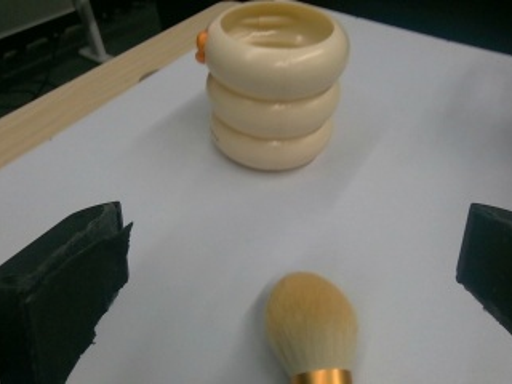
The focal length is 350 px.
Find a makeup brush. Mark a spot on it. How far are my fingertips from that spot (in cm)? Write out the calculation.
Where the fingertips would meet: at (290, 215), depth ~ 11.4 cm
Makeup brush: at (311, 319), depth ~ 17.1 cm
Ahead = object depth - fingertip depth = 17.1 - 11.4 = 5.7 cm
Right of the fingertips ~ 1.5 cm
Down from the fingertips ~ 5.5 cm
Distance = sqrt(ahead**2 + right**2 + down**2) = sqrt(5.7**2 + 1.5**2 + 5.5**2) = 8.1 cm
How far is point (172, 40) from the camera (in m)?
0.470
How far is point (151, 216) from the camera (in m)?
0.249
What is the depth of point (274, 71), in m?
0.212
